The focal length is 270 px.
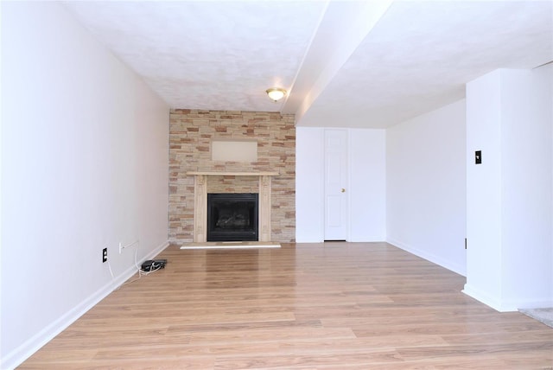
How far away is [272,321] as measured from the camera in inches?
78.8

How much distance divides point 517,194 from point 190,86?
347 centimetres

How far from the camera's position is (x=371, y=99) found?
309 cm

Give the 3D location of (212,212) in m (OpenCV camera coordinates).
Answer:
(-1.11, 0.47, 4.70)

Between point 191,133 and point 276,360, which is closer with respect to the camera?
point 276,360

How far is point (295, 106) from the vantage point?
4285mm

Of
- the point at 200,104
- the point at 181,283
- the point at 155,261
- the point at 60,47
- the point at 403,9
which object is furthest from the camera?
the point at 200,104

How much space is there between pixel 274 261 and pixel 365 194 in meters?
2.23

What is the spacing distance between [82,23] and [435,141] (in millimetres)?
3881

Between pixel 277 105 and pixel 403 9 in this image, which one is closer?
pixel 403 9

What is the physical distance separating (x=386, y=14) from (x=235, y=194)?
3651mm

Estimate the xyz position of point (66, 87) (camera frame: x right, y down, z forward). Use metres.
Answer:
(-1.45, -0.67, 1.89)

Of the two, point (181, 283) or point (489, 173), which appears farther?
point (181, 283)

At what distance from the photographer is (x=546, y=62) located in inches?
83.5

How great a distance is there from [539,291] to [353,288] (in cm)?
148

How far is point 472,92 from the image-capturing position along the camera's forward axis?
249cm

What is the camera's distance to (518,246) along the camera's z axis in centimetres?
222

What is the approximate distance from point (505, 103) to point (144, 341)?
3.21m

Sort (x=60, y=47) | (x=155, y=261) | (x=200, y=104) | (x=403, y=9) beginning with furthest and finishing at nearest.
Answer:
(x=200, y=104) > (x=155, y=261) > (x=60, y=47) > (x=403, y=9)

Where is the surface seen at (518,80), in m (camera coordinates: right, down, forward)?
(1.99, -0.85, 2.24)

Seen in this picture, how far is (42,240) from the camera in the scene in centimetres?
167

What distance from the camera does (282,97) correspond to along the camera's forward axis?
376 centimetres

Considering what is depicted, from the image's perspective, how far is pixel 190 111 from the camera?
180 inches
